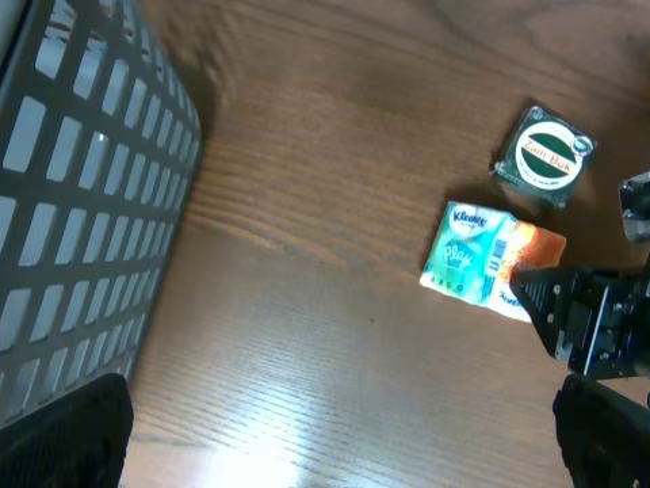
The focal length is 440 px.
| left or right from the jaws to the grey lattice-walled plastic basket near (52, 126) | left |
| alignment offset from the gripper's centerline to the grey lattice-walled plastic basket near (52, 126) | 112 millimeters to the left, 39 millimeters up |
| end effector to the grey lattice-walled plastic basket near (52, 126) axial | 102 millimeters |
